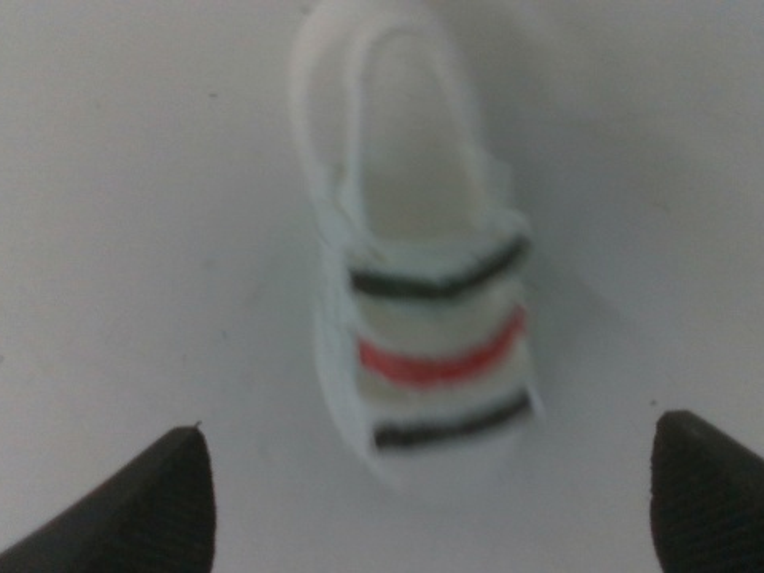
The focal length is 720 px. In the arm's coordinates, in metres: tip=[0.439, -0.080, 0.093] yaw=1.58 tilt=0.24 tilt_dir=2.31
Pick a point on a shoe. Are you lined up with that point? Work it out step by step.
Shoe: pixel (419, 271)
Where the gripper would land: (389, 356)
Error right in the picture ≈ 0.008 m
Error up in the picture ≈ 0.020 m
Picture right, in the arm's axes = (cos(yaw), sin(yaw)) = (cos(1.58), sin(1.58)) = (-0.009, 1.000)
Picture up, in the arm's axes = (-sin(yaw), cos(yaw)) = (-1.000, -0.009)
Move = error right × picture right + error up × picture up = 0.008 × (-0.009, 1.000) + 0.020 × (-1.000, -0.009) = (-0.020, 0.008) m
New position = tip + move = (0.439, -0.080) + (-0.020, 0.008) = (0.419, -0.072) m
Distance to move = √((-0.020)² + 0.008²) = 0.022 m
Lined up (within 0.02 m)? 0.022 ≥ 0.02, so no
